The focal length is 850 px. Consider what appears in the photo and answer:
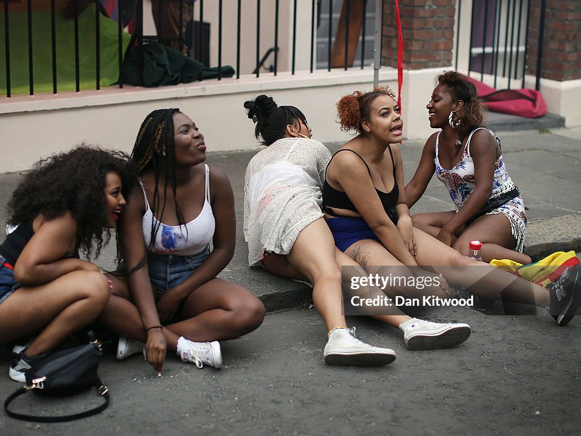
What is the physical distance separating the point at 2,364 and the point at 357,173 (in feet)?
6.78

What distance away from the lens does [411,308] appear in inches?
188

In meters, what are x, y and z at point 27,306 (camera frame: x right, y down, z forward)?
(-1.12, 0.38, 3.63)

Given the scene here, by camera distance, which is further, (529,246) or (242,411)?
(529,246)

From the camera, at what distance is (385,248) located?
4.80 m

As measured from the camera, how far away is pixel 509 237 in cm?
526

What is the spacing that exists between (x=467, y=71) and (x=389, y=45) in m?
1.90

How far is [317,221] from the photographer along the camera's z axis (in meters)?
4.66

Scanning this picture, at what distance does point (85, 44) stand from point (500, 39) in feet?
20.6

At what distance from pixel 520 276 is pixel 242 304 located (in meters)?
1.70

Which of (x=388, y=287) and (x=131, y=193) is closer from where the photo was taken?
(x=131, y=193)

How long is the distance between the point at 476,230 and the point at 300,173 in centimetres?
116

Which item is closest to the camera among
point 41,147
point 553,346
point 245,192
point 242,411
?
point 242,411

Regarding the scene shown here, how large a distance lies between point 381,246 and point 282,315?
68 cm

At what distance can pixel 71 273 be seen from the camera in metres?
3.67

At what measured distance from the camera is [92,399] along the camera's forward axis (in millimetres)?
3650

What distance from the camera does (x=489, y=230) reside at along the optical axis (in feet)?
17.1

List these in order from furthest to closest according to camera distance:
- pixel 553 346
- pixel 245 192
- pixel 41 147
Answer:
pixel 41 147 → pixel 245 192 → pixel 553 346

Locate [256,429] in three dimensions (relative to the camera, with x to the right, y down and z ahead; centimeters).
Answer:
(-14, 86, 347)

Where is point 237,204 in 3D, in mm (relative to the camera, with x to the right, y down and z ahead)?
(-402, -102, 6479)

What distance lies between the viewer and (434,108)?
5.31 meters

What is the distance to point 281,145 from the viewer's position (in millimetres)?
5113

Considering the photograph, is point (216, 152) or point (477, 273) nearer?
point (477, 273)
